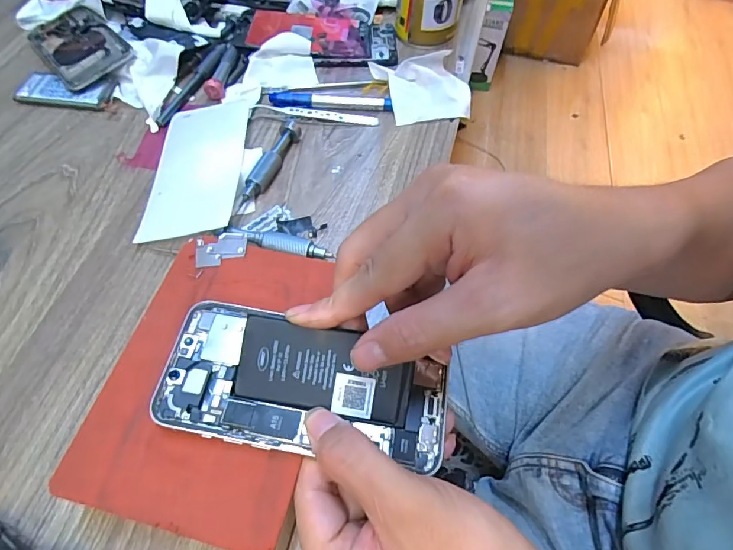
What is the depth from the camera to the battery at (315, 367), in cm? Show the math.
Edge pixels: (240, 354), (411, 388)
Actual span across the line of sight ~ 8.9 cm
Apparent span = sqrt((411 - 240)**2 + (388 - 354)**2) = 174 px
Focal length ~ 450 px
Depth = focal length * actual span / apparent span = 450 * 8.9 / 174 = 23.0 cm
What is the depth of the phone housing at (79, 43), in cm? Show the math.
Edge pixels: (58, 15), (105, 78)
Actual span across the line of sight ~ 8.0 cm
Apparent span = sqrt((105 - 58)**2 + (78 - 15)**2) = 79 px
Depth = focal length * actual span / apparent span = 450 * 8.0 / 79 = 45.6 cm
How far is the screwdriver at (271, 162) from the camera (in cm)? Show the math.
Edge pixels: (293, 122), (236, 213)
Actual span across the line of sight ~ 8.8 cm
Apparent span = sqrt((293 - 236)**2 + (213 - 122)**2) = 107 px
Depth = focal length * actual span / apparent span = 450 * 8.8 / 107 = 37.0 cm
